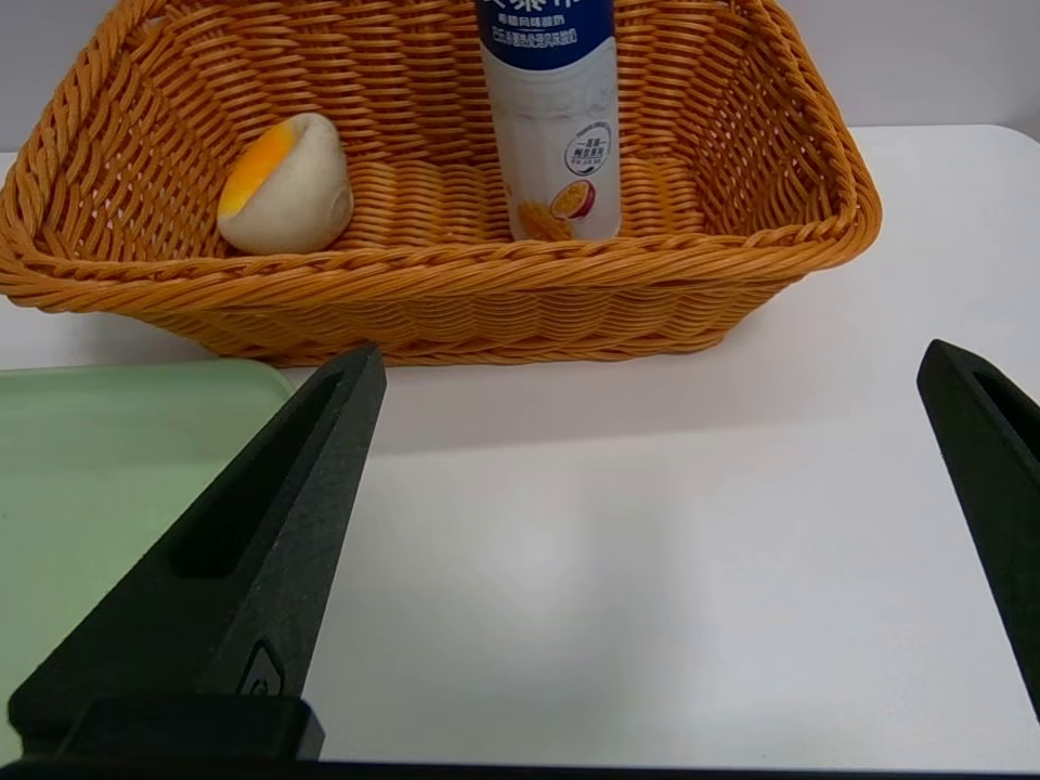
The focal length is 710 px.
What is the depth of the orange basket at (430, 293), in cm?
24.5
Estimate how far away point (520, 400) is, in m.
0.311
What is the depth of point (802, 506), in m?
0.283
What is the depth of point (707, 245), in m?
0.235
